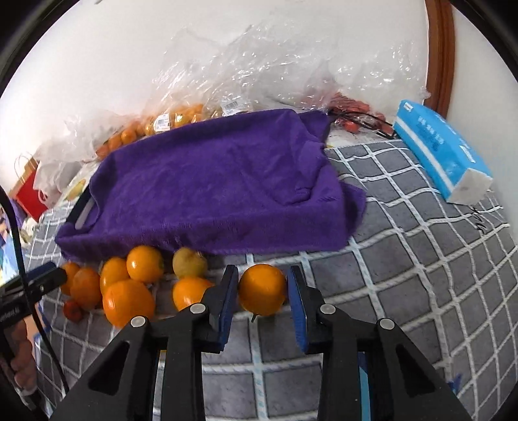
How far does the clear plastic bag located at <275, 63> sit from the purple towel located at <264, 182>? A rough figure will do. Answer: Looks like 200 millimetres.
